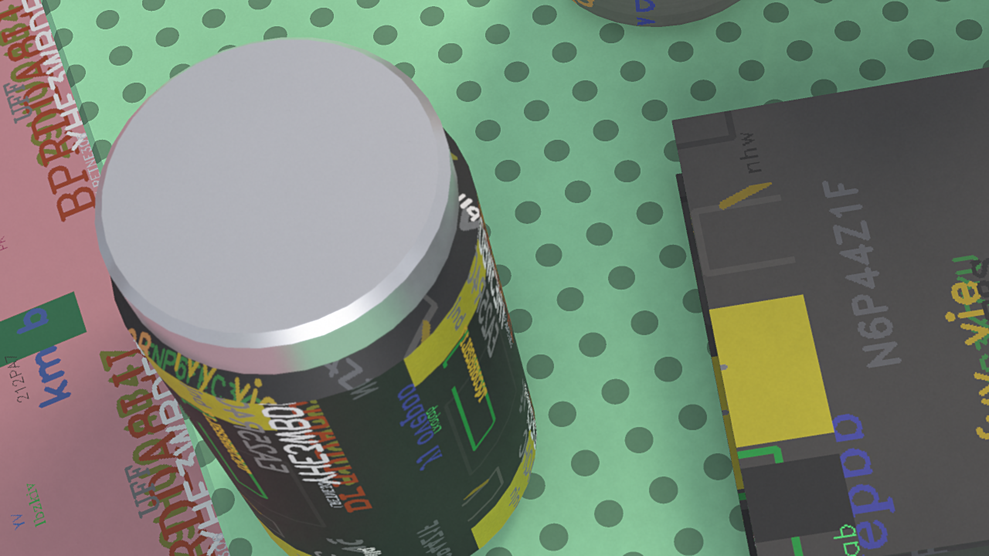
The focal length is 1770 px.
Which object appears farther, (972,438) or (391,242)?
(972,438)

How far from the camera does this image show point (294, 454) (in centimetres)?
35.4

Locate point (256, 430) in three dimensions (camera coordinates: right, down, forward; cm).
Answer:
(-4.6, 3.0, 34.5)

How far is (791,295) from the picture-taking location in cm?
42.3

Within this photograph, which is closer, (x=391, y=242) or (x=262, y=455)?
(x=391, y=242)

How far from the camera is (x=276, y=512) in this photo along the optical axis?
393mm

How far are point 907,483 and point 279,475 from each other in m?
0.141

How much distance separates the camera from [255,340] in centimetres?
31.7

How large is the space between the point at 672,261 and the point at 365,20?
0.396 feet

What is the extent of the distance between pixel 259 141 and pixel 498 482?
11.3 cm

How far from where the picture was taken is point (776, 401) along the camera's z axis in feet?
1.348

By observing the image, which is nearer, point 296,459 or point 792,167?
point 296,459

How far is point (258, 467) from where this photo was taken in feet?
1.201

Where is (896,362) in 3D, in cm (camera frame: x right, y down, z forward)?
(9.4, 2.0, 41.2)

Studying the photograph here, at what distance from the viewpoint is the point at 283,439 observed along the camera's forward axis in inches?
13.67

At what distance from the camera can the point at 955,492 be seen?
1.296ft

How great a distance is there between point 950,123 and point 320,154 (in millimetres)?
182

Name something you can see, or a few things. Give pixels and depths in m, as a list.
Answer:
- jar (322, 298): 0.319 m
